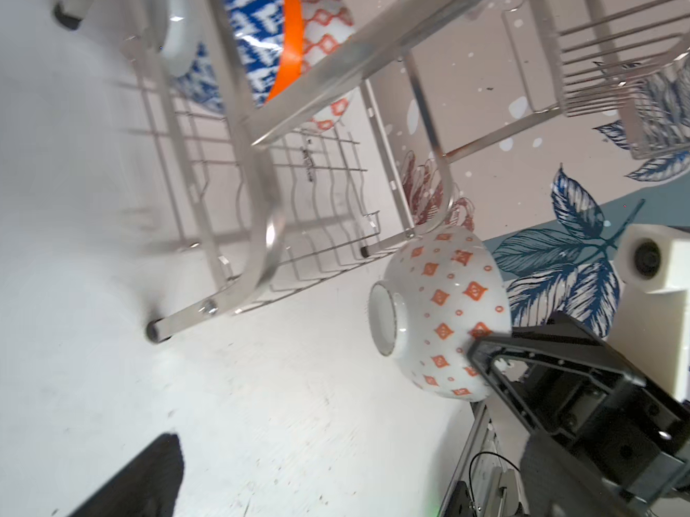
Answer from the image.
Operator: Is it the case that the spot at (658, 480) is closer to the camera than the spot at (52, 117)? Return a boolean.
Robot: true
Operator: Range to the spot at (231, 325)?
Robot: about 30.7 centimeters
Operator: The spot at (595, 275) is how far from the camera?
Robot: about 60.2 centimeters
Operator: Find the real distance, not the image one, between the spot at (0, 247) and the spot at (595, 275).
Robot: about 74.8 centimeters
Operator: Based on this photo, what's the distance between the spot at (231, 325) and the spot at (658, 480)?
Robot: about 29.1 centimeters
